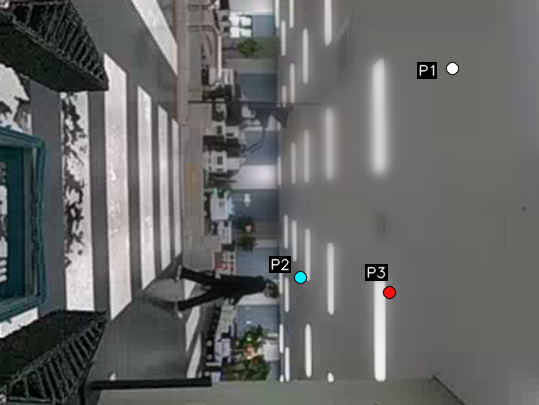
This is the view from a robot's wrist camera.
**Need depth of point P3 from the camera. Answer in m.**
4.02

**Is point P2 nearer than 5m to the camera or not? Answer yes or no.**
no

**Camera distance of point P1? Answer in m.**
2.80

